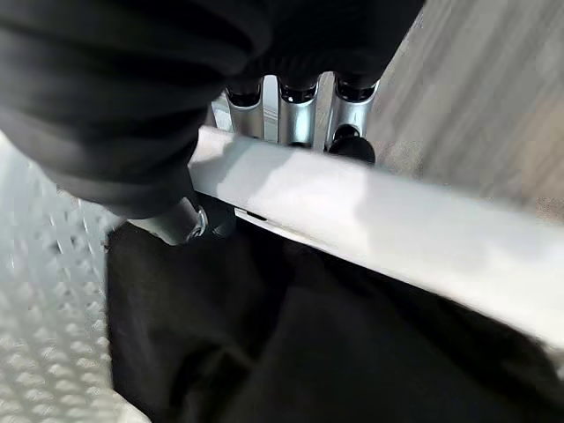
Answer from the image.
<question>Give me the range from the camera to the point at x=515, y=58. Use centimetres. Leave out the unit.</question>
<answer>53.6</answer>
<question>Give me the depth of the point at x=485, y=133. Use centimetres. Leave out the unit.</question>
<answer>58.0</answer>
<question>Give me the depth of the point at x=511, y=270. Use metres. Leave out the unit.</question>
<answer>0.067</answer>
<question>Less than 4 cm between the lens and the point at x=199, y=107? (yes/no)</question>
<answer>No.</answer>
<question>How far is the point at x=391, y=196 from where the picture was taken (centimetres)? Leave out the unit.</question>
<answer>8.3</answer>
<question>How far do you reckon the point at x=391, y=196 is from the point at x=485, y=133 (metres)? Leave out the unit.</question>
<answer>0.672</answer>
